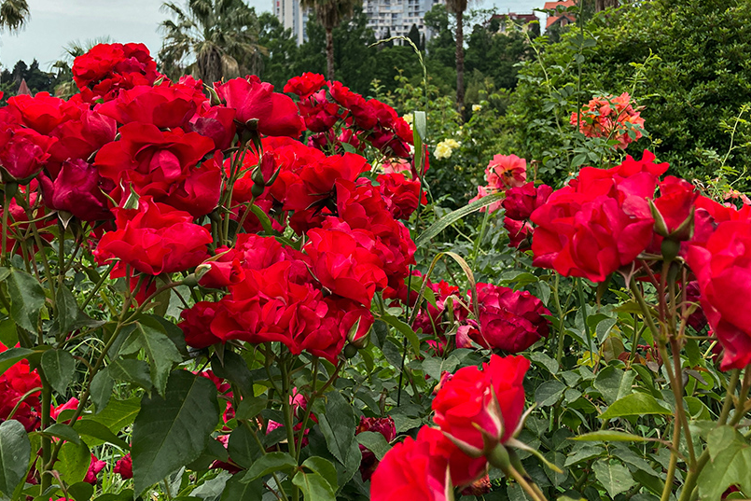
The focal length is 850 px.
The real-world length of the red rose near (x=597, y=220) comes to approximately 11 cm.
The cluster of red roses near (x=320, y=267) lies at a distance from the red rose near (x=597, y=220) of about 19 cm.
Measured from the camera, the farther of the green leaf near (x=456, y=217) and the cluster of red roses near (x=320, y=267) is the green leaf.
